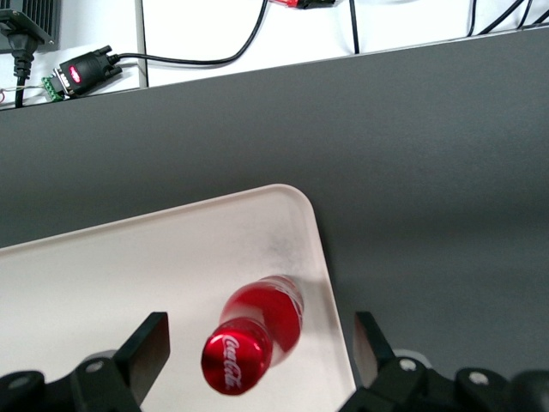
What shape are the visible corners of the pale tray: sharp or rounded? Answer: Rounded corners
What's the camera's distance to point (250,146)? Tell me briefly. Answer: Roughly 34.1 centimeters.
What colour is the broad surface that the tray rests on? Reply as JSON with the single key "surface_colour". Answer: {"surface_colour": "grey"}
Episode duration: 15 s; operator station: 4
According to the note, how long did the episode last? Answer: The episode lasted 15 s.
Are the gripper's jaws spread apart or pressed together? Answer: The gripper's jaws are spread apart.
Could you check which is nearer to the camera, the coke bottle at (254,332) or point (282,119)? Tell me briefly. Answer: The coke bottle at (254,332) is the nearer one.
